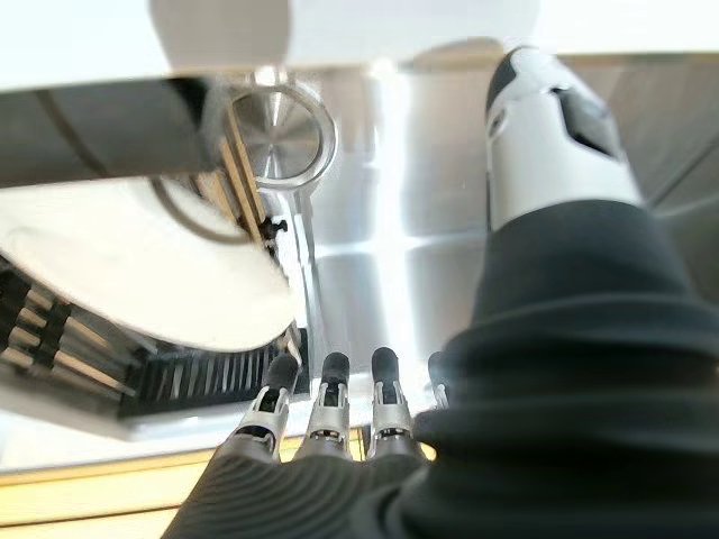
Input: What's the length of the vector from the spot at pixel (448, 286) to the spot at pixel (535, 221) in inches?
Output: about 16.0 inches
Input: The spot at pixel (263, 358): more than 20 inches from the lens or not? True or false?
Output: false
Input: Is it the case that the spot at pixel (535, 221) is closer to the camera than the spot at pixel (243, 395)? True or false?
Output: true
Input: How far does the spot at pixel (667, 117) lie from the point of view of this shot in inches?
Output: about 16.4 inches
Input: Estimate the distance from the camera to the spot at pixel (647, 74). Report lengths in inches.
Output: about 14.6 inches
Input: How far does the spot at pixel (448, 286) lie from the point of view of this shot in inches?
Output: about 18.0 inches
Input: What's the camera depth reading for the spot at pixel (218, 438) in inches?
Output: about 16.5 inches
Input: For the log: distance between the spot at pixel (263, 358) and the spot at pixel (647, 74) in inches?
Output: about 20.6 inches
